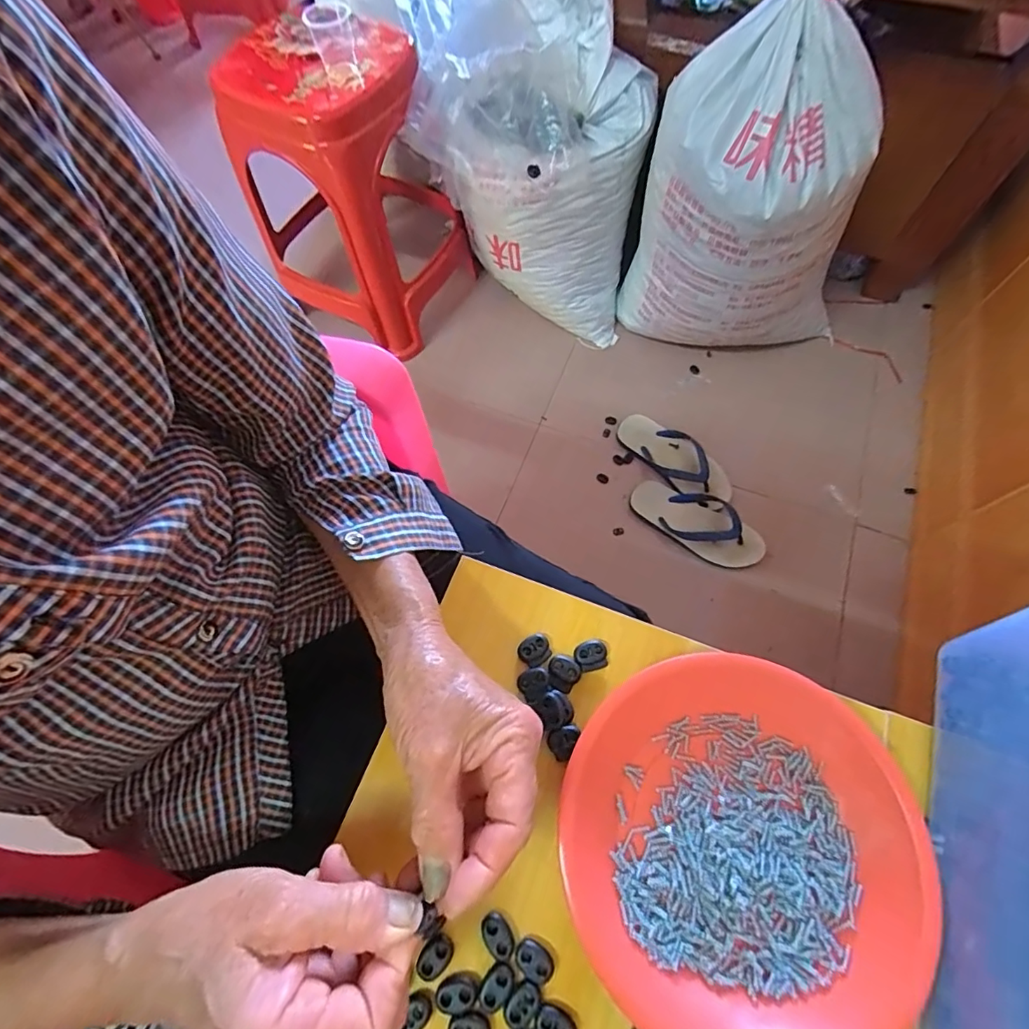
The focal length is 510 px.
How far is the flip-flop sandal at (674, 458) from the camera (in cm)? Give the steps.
Edges: (625, 417), (731, 501)
True size ~ 25.2 cm
Size in pixels = sqrt((731 - 625)**2 + (501 - 417)**2) = 135 px
Distance from the camera = focal length * true size / size in pixels = 510 * 25.2 / 135 = 95.2 cm
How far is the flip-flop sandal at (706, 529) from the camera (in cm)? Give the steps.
Edges: (641, 483), (761, 561)
True size ~ 25.3 cm
Size in pixels = sqrt((761 - 641)**2 + (561 - 483)**2) = 143 px
Distance from the camera = focal length * true size / size in pixels = 510 * 25.3 / 143 = 90.2 cm
